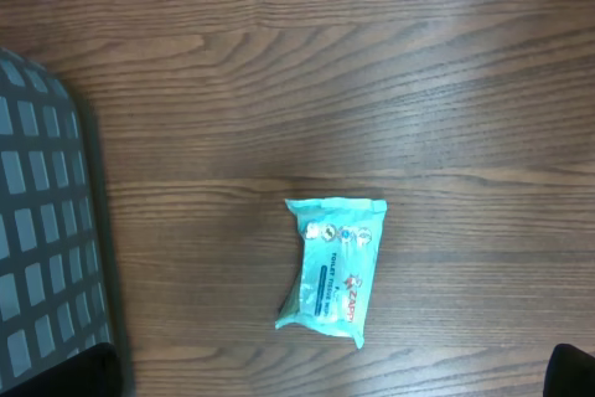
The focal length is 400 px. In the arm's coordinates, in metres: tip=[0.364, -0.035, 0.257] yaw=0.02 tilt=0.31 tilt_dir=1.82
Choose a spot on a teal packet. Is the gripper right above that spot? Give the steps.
Teal packet: at (340, 222)
Going straight down, the gripper lands at: (347, 217)
Error right in the image: about -0.006 m
Error up in the image: about -0.004 m
Image right, in the arm's axes = (cos(yaw), sin(yaw)) = (cos(0.02), sin(0.02)) = (1.000, 0.020)
Image up, in the arm's axes = (-sin(yaw), cos(yaw)) = (-0.020, 1.000)
Move = error right * image right + error up * image up = -0.006 * (1.000, 0.020) + (-0.004) * (-0.020, 1.000) = (-0.006, -0.004) m
Target = tip + move = (0.364, -0.035) + (-0.006, -0.004) = (0.358, -0.039) m
Length of the move = sqrt((-0.006)^2 + (-0.004)^2) = 0.007 m
Lined up (within 0.02 m)? 0.007 < 0.02, so yes
